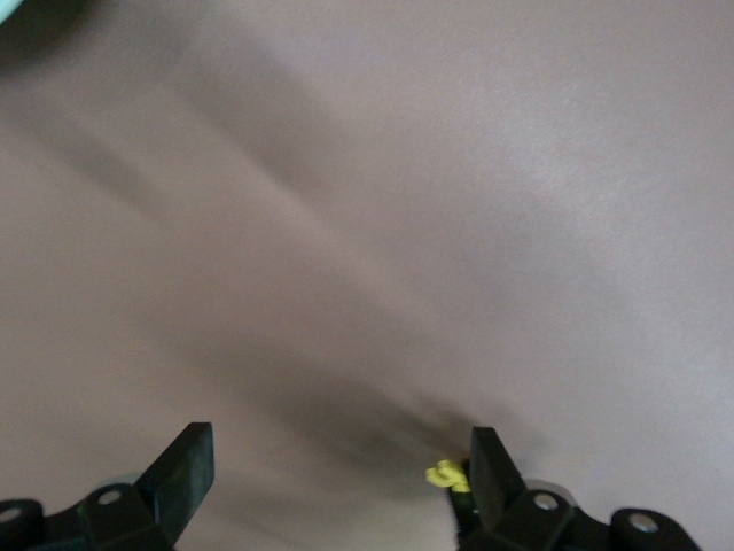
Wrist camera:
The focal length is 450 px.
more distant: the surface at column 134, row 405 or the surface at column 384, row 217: the surface at column 134, row 405
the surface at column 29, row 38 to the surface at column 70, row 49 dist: 1.7 centimeters
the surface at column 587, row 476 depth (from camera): 40.6 centimeters
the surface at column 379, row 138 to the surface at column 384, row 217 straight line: 4.6 centimeters
